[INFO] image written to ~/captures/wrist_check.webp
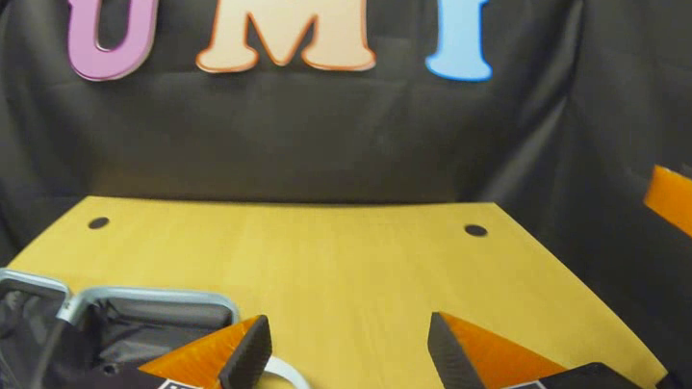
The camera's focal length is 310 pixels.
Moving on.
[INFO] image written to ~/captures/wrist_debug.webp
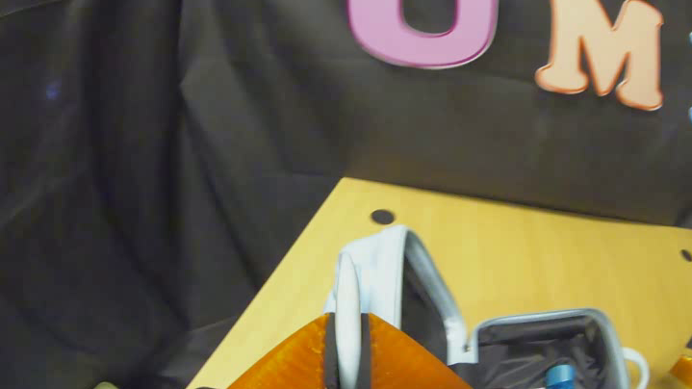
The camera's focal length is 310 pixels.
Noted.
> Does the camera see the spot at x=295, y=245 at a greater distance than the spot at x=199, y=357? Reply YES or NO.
NO.
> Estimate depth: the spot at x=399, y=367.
9.1 cm.
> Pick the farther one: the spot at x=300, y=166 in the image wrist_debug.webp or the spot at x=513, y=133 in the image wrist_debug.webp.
The spot at x=300, y=166 in the image wrist_debug.webp.
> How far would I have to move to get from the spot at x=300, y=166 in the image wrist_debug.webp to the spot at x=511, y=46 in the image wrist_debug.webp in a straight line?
57.1 cm.
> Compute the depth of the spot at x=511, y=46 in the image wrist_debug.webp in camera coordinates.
43.3 cm.
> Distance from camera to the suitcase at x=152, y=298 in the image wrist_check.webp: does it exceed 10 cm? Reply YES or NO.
YES.
